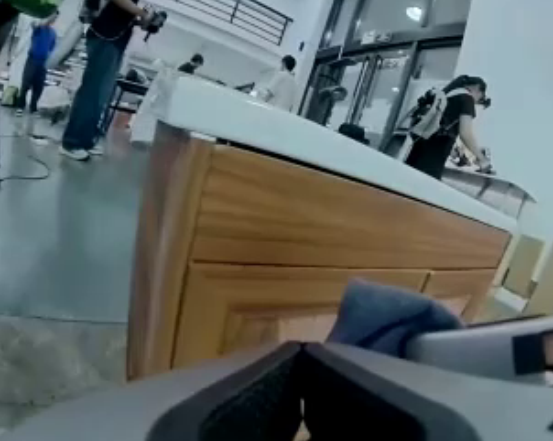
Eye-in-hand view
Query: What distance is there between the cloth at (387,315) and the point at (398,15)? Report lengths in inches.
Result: 197.4 inches
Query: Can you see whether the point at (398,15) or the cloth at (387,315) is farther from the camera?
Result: the point at (398,15)
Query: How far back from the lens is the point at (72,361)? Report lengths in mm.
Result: 526 millimeters
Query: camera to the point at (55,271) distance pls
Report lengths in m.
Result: 0.638 meters
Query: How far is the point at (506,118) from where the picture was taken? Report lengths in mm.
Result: 1963 millimeters
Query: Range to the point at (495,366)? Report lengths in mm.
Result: 104 millimeters
